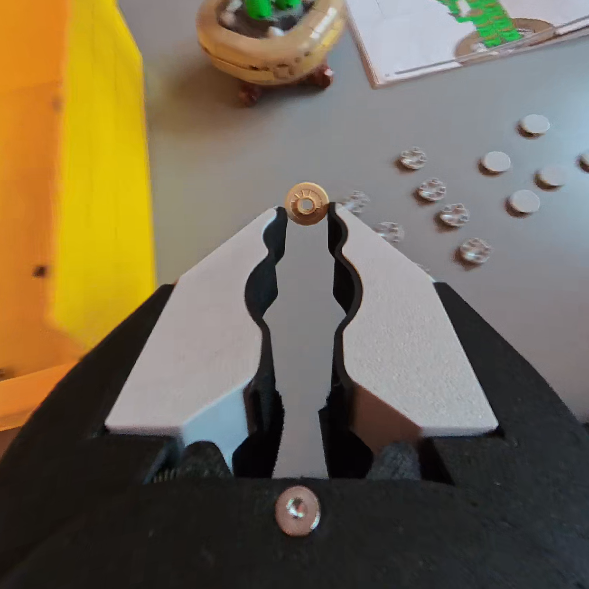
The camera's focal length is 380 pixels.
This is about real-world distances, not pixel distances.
The distance of point (394, 233) from point (257, 271) is about 0.151 metres.
Comparing point (257, 271) with point (525, 150), the nearer to the camera is point (257, 271).
Point (496, 177) appears at a camera distance of 0.230 metres.
The estimated depth of point (531, 240) from the camera is 0.216 metres.
Relative to the camera, point (394, 233) sits at a depth of 0.229 metres.
